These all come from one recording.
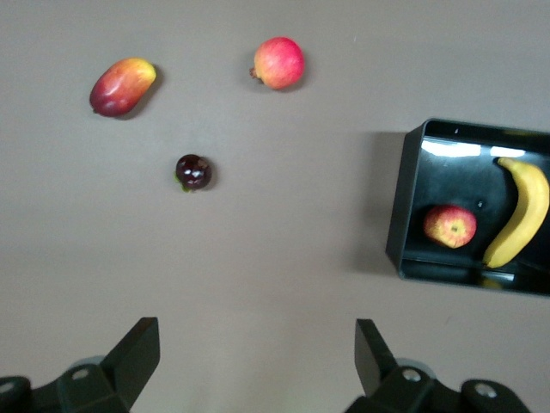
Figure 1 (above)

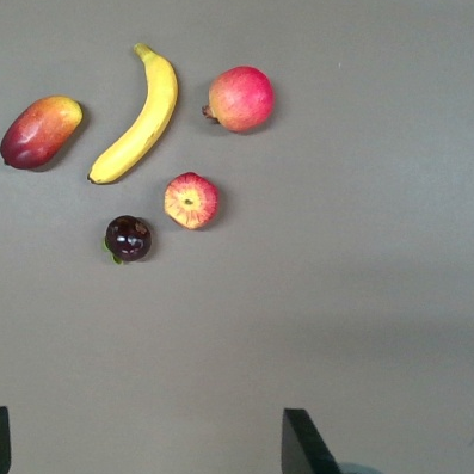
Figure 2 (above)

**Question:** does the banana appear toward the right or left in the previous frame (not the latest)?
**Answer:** right

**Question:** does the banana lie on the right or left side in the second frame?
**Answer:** left

